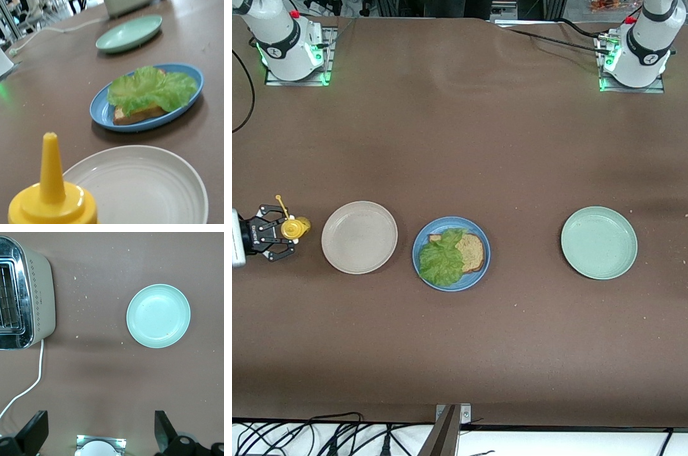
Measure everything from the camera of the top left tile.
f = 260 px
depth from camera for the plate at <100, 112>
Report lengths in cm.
47.7 cm
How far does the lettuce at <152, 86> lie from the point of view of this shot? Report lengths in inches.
16.9 in
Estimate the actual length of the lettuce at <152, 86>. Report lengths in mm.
155 mm
